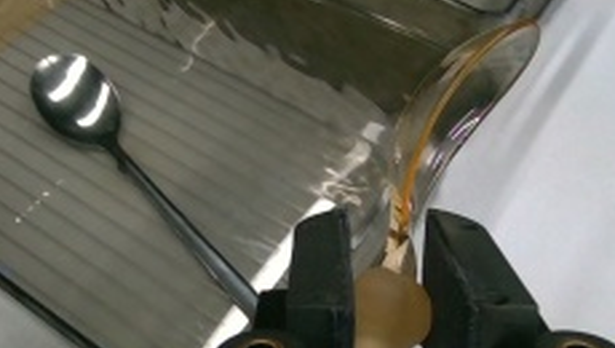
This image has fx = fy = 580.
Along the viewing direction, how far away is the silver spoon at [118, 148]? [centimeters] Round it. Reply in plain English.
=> The estimated depth of the silver spoon at [118, 148] from the camera is 28 centimeters.
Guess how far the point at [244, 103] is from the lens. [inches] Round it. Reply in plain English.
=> From where the picture was taken, the point at [244, 103] is about 12 inches away.
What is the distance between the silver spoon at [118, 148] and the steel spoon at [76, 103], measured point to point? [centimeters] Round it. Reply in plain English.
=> The straight-line distance between the silver spoon at [118, 148] and the steel spoon at [76, 103] is 3 centimeters.
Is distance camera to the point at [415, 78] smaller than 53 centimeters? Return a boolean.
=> true
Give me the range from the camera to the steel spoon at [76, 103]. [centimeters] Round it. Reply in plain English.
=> The steel spoon at [76, 103] is at a depth of 27 centimeters.
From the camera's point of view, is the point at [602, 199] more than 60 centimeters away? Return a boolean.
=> false
